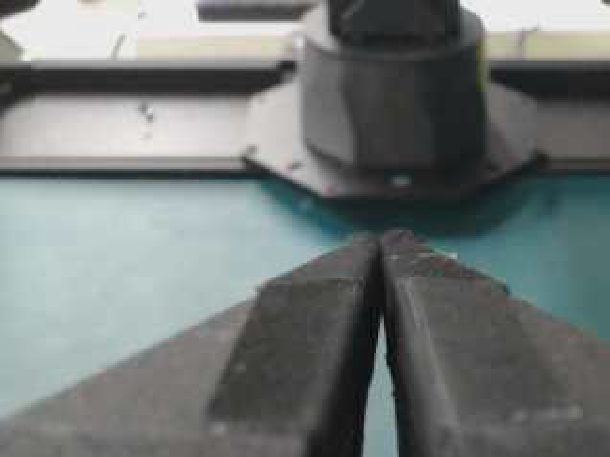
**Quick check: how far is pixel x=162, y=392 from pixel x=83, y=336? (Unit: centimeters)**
59.5cm

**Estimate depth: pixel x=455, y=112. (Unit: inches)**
30.4in

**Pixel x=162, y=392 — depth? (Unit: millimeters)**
101mm

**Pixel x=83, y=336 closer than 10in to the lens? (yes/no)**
no

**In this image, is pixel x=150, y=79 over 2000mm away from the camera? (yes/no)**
no

